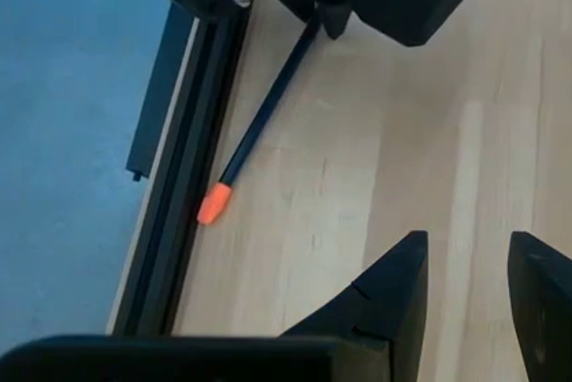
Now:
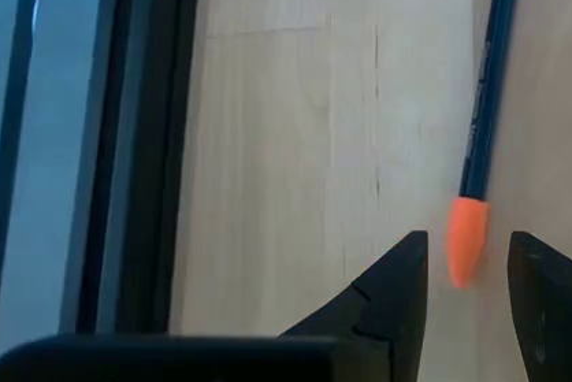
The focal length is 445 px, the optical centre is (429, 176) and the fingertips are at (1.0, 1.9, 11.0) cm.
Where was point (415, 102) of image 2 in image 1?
[340, 201]
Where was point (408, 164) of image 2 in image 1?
[333, 234]
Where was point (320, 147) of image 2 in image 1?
[285, 220]
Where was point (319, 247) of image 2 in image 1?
[274, 291]
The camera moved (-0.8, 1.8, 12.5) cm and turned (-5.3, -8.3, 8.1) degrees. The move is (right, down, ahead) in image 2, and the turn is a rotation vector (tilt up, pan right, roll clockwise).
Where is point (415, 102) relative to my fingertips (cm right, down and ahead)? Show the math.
In image 1: (340, 201)
Lens distortion: small
With the camera's turn undone = (340, 201) rotated by (5.3, 8.3, -8.1) degrees = (407, 167)
Shift in y = 167 - 102 = 65 px
Pixels from centre = 167 - 176 = -9 px
Depth = (focal length * move down - pixels from centre * move ahead) / shift = (445 * 1.8 - (-9) * 12.5) / 65 = (801 - (-112.5)) / 65 = 913.5 / 65 = 14.1 cm
Right of the camera = (x - centre x) * depth / focal length = (415 - 429) * 14.1 / 445 = -0.4 cm
Down from the camera = (y - centre y) * depth / focal length = (102 - 176) * 14.1 / 445 = -2.3 cm
From the fingertips = (right, down, depth) - fingertips = (-0.4, -2.3, 14.1) - (1.0, 1.9, 11.0) = (-1.4, -4.2, 3.1) cm
Between the fingers? no
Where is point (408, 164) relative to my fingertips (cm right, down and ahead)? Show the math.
In image 1: (333, 234)
Lens distortion: small, but the parallax is too slight for a reliable depth
Depth ≈ 13.6 cm
Right of the camera = (x - centre x) * depth / focal length = (408 - 429) * 13.6 / 445 = -0.6 cm
Down from the camera = (y - centre y) * depth / focal length = (164 - 176) * 13.6 / 445 = -0.4 cm
From the fingertips = (right, down, depth) - fingertips = (-0.6, -0.4, 13.6) - (1.0, 1.9, 11.0) = (-1.6, -2.3, 2.6) cm
Between the fingers? no
